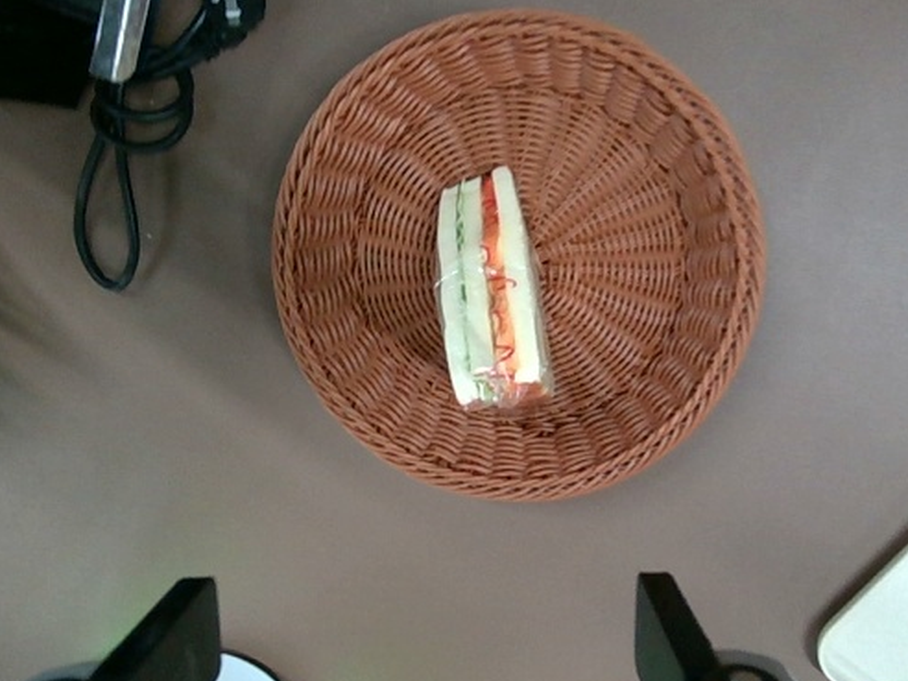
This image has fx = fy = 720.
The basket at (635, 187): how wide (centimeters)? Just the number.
29.1
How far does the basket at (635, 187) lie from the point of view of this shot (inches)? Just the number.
17.5
